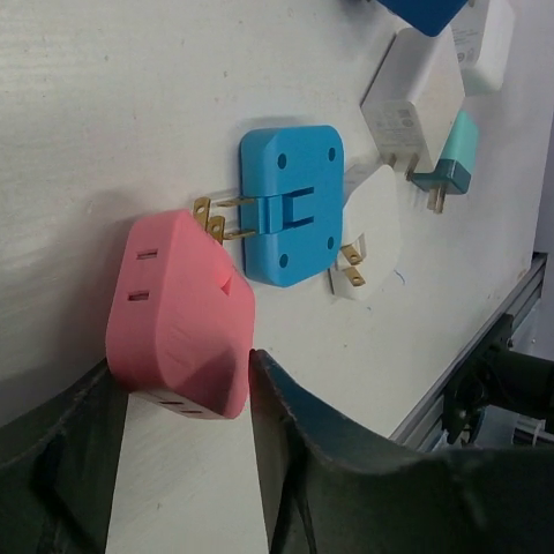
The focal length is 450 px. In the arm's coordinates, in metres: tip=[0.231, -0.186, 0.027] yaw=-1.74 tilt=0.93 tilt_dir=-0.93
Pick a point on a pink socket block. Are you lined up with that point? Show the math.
Pink socket block: pixel (180, 323)
Spot straight below the gripper: (190, 354)
Error right in the picture ≈ -0.016 m
Error up in the picture ≈ 0.019 m
Picture right, in the arm's axes = (cos(yaw), sin(yaw)) = (cos(-1.74), sin(-1.74)) = (-0.168, -0.986)
Picture up, in the arm's axes = (-sin(yaw), cos(yaw)) = (0.986, -0.168)
Move = error right × picture right + error up × picture up = -0.016 × (-0.168, -0.986) + 0.019 × (0.986, -0.168) = (0.021, 0.013) m
Target = tip + move = (0.231, -0.186) + (0.021, 0.013) = (0.252, -0.173) m
Length of the move = √(0.021² + 0.013²) = 0.025 m
Lined up (within 0.02 m)? 0.025 ≥ 0.02, so no
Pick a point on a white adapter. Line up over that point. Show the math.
White adapter: pixel (371, 237)
Spot straight below the gripper: (190, 354)
Error right in the picture ≈ 0.130 m
Error up in the picture ≈ 0.028 m
Picture right, in the arm's axes = (cos(yaw), sin(yaw)) = (cos(-1.74), sin(-1.74)) = (-0.168, -0.986)
Picture up, in the arm's axes = (-sin(yaw), cos(yaw)) = (0.986, -0.168)
Move = error right × picture right + error up × picture up = 0.130 × (-0.168, -0.986) + 0.028 × (0.986, -0.168) = (0.006, -0.133) m
Target = tip + move = (0.231, -0.186) + (0.006, -0.133) = (0.237, -0.319) m
Length of the move = √(0.006² + (-0.133)²) = 0.133 m
Lined up to begin with (within 0.02 m)? 0.133 ≥ 0.02, so no
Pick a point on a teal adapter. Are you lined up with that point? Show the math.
Teal adapter: pixel (450, 178)
Spot straight below the gripper: (190, 354)
Error right in the picture ≈ 0.214 m
Error up in the picture ≈ 0.059 m
Picture right, in the arm's axes = (cos(yaw), sin(yaw)) = (cos(-1.74), sin(-1.74)) = (-0.168, -0.986)
Picture up, in the arm's axes = (-sin(yaw), cos(yaw)) = (0.986, -0.168)
Move = error right × picture right + error up × picture up = 0.214 × (-0.168, -0.986) + 0.059 × (0.986, -0.168) = (0.022, -0.221) m
Target = tip + move = (0.231, -0.186) + (0.022, -0.221) = (0.253, -0.407) m
Length of the move = √(0.022² + (-0.221)²) = 0.222 m
Lined up (within 0.02 m)? 0.222 ≥ 0.02, so no
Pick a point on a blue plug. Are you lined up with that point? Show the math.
Blue plug: pixel (291, 207)
Spot straight below the gripper: (190, 354)
Error right in the picture ≈ 0.059 m
Error up in the picture ≈ 0.046 m
Picture right, in the arm's axes = (cos(yaw), sin(yaw)) = (cos(-1.74), sin(-1.74)) = (-0.168, -0.986)
Picture up, in the arm's axes = (-sin(yaw), cos(yaw)) = (0.986, -0.168)
Move = error right × picture right + error up × picture up = 0.059 × (-0.168, -0.986) + 0.046 × (0.986, -0.168) = (0.035, -0.066) m
Target = tip + move = (0.231, -0.186) + (0.035, -0.066) = (0.266, -0.252) m
Length of the move = √(0.035² + (-0.066)²) = 0.075 m
Lined up (within 0.02 m)? 0.075 ≥ 0.02, so no
